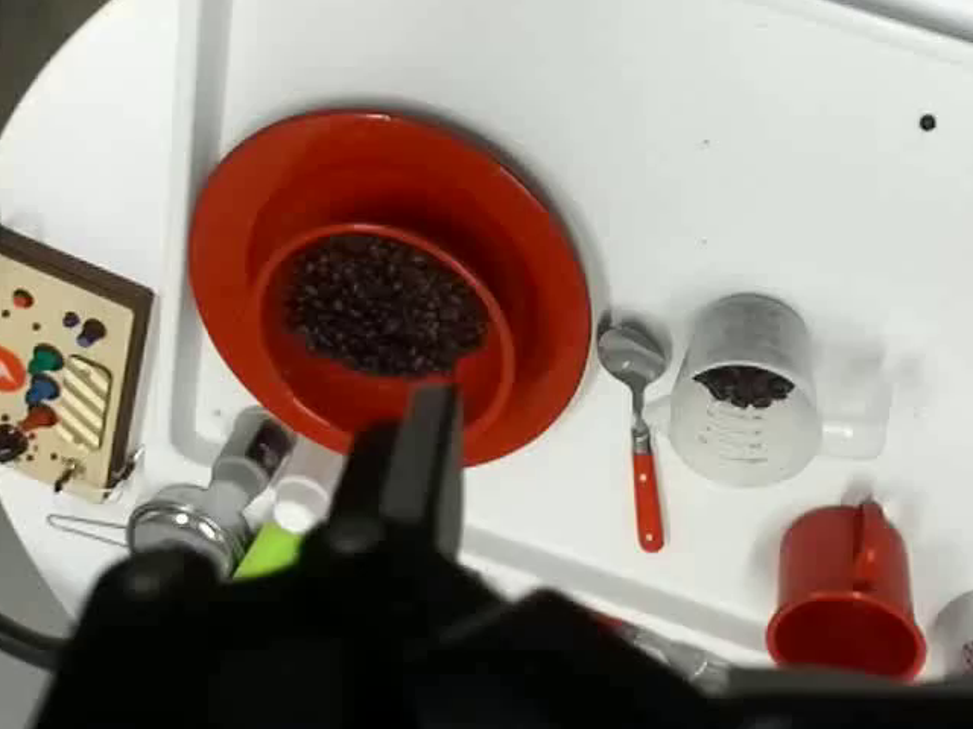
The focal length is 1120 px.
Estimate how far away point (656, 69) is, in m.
0.598
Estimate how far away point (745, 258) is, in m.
0.644
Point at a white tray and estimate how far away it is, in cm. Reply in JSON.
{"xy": [701, 102], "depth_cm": 60.2}
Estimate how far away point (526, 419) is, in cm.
71.8
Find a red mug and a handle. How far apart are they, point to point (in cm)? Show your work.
Red mug: pixel (843, 626), depth ≈ 70.0 cm
Handle: pixel (640, 454), depth ≈ 71.7 cm
Gap across the image ≈ 16.4 cm
Depth gap = 71.7 - 70.0 = 1.7 cm
Distance = sqrt(gap across the image^2 + depth gap^2) = sqrt(16.4^2 + 1.7^2) = 16.5 cm
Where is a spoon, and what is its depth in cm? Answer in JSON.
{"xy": [633, 356], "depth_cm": 68.1}
